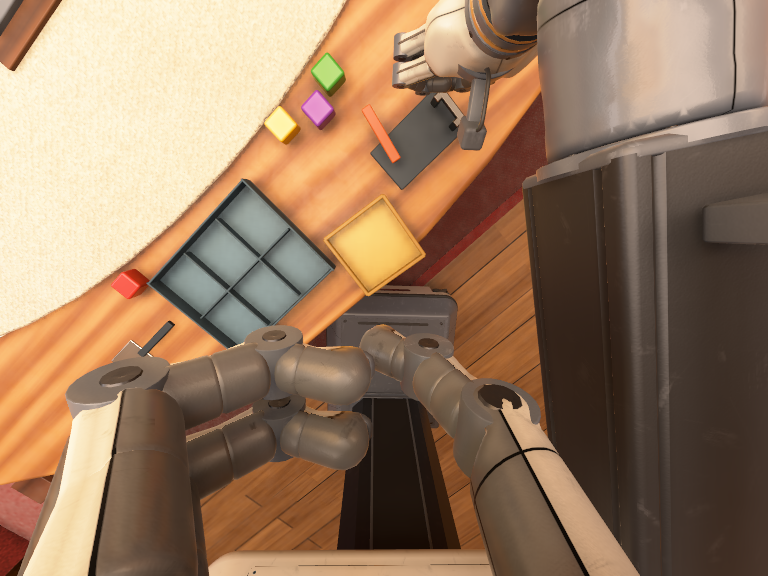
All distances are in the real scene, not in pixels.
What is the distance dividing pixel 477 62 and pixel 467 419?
0.247 meters

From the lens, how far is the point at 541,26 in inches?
4.78

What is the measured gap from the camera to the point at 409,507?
701 mm

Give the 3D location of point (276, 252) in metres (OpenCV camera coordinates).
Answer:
(-0.168, -0.056, 0.466)

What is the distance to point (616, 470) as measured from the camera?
127 millimetres

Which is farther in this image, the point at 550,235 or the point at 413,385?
the point at 550,235

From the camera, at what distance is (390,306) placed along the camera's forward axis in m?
1.046

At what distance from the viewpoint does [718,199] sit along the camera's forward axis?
9.5 centimetres

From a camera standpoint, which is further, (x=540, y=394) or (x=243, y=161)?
(x=540, y=394)

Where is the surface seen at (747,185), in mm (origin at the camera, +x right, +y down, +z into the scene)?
(115, -32, 94)

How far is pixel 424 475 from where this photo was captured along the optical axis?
78.6cm

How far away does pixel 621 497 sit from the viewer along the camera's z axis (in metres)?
0.125

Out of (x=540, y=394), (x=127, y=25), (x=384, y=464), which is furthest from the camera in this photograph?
(x=540, y=394)

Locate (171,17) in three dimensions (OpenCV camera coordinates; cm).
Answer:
(-27.0, -34.4, 37.8)

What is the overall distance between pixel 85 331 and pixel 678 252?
725 millimetres

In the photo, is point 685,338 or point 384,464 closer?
point 685,338

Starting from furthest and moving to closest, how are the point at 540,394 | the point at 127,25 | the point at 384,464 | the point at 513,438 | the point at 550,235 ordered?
the point at 540,394 → the point at 384,464 → the point at 127,25 → the point at 550,235 → the point at 513,438

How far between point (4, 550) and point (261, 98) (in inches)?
63.72

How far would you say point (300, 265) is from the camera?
473 millimetres

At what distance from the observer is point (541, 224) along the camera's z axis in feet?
0.478

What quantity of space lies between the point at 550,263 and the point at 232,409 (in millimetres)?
144

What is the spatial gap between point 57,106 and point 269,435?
59.0 centimetres

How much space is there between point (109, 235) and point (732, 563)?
0.676m
